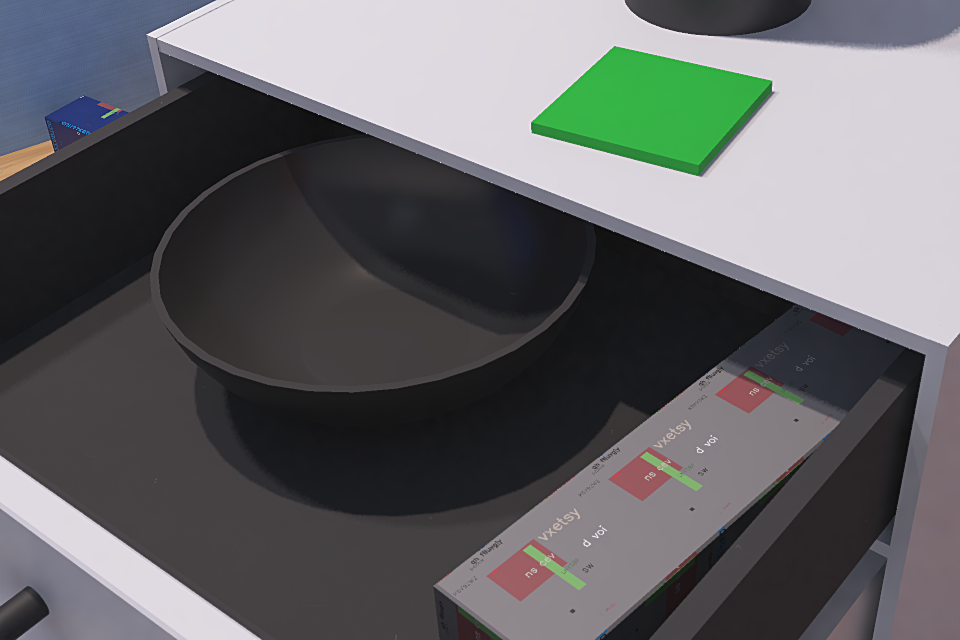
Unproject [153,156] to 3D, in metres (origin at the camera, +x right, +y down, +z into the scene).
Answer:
(-0.133, -0.067, 0.558)

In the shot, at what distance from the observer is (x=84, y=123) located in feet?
3.670

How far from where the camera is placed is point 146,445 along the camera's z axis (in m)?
0.482

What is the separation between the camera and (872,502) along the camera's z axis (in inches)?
16.25

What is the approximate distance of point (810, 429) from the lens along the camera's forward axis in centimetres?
41.7

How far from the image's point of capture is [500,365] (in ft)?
1.441

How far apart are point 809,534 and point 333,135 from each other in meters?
0.342

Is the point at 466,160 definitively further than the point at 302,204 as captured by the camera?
No

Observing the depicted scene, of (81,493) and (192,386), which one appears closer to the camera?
(81,493)

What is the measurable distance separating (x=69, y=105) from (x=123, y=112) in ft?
0.170

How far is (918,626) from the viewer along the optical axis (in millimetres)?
481

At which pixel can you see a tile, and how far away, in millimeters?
(653, 109), 478 millimeters

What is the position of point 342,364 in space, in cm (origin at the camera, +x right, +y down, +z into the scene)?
(-5.1, 1.6, 50.5)

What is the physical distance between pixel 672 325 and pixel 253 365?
15.8 centimetres

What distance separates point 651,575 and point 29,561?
0.168 meters

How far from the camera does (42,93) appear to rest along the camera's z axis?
1.156 metres

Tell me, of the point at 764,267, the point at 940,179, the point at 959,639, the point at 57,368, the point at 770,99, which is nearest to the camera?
the point at 764,267

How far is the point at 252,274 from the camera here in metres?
0.530
